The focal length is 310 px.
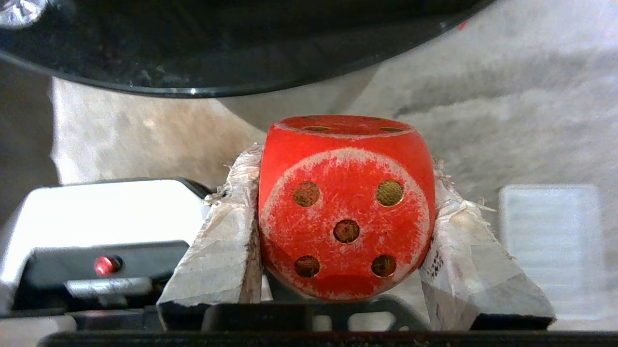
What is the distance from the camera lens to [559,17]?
68.3 centimetres

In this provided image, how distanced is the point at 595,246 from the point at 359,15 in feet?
2.385

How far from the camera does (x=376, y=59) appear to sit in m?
0.268

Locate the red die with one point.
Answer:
[345,207]

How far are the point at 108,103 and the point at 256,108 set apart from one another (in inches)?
14.43

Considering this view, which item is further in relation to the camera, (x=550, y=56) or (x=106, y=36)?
(x=550, y=56)

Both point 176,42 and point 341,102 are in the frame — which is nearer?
point 176,42

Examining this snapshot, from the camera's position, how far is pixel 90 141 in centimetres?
74.2

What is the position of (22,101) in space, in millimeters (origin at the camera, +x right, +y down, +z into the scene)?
(-711, -185, 761)

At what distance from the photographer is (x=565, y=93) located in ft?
2.204

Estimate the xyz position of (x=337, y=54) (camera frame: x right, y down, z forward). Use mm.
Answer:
(24, -106, 270)

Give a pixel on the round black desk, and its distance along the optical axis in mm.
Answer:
(231,53), 277 mm

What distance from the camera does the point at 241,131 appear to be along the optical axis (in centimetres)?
71.5

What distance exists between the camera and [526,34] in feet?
2.248

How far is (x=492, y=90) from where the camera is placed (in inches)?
26.81

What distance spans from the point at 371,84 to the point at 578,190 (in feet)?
1.624

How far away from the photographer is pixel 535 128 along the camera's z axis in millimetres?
670

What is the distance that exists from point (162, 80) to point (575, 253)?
0.820 m
